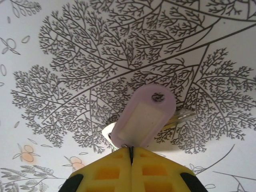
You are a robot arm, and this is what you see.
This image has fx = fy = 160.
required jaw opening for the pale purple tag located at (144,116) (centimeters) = 2.3
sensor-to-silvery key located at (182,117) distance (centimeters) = 8.1
